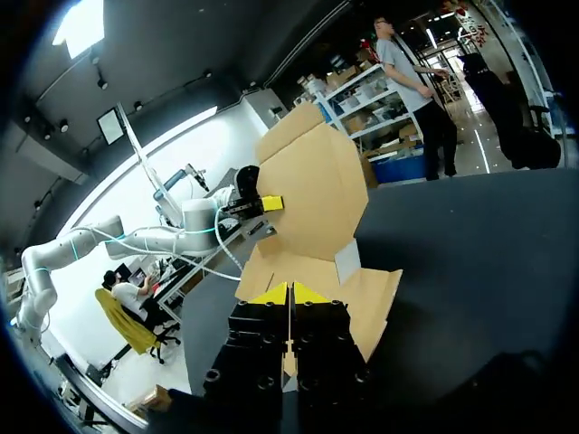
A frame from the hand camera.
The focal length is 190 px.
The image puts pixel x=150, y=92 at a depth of 2.1m.
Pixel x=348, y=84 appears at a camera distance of 2.0m.
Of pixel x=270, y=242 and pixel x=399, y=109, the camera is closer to pixel x=270, y=242.
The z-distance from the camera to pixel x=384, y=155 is 2.2m.
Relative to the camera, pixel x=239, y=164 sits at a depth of 3.5m.
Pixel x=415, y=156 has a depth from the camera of 1.7m.
